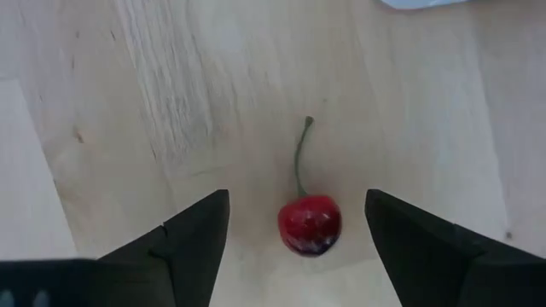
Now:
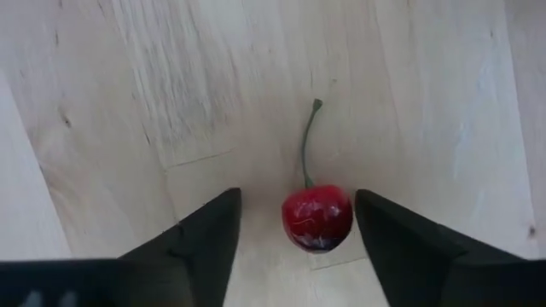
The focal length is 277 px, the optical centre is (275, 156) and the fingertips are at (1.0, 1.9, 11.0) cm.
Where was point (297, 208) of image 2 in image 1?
[292, 216]
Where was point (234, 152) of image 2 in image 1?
[233, 164]
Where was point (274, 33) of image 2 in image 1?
[269, 59]
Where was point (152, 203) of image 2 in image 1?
[156, 211]
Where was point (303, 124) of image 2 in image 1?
[296, 139]
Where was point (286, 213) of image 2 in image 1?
[282, 221]
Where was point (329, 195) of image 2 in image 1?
[321, 204]
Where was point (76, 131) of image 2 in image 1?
[87, 147]
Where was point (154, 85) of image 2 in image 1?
[161, 104]
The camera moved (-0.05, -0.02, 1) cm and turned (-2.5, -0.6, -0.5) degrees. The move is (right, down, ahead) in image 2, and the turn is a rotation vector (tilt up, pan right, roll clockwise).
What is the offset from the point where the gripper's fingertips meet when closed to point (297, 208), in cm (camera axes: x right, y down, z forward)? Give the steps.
Same point in image 1: (292, 216)
Lens distortion: small
Corrected for the turn = (292, 216) rotated by (2.5, 0.6, 0.5) degrees = (294, 204)
Parallax in y = 204 - 208 = -4 px, too small to triangulate
Depth by eye: about 9.5 cm
Right of the camera = (x - centre x) * depth / focal length = (297 - 275) * 9.5 / 277 = 0.8 cm
Down from the camera = (y - centre y) * depth / focal length = (208 - 156) * 9.5 / 277 = 1.8 cm
Offset = (right, down, depth) - fingertips = (0.8, 1.8, 9.5) - (1.0, 1.9, 11.0) = (-0.2, -0.1, -1.5) cm
Would closing now pinch that exact spot? yes
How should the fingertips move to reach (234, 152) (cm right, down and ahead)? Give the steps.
Same point in image 1: (233, 164)
Lens distortion: small
Corrected for the turn = (233, 164) rotated by (2.5, 0.6, 0.5) degrees = (236, 152)
Parallax in x = 236 - 234 = 2 px, too small to triangulate
Depth by eye: about 10.7 cm
Right of the camera = (x - centre x) * depth / focal length = (234 - 275) * 10.7 / 277 = -1.6 cm
Down from the camera = (y - centre y) * depth / focal length = (152 - 156) * 10.7 / 277 = -0.2 cm
Offset = (right, down, depth) - fingertips = (-1.6, -0.2, 10.7) - (1.0, 1.9, 11.0) = (-2.6, -2.1, -0.3) cm
Would closing now pinch that exact spot? no
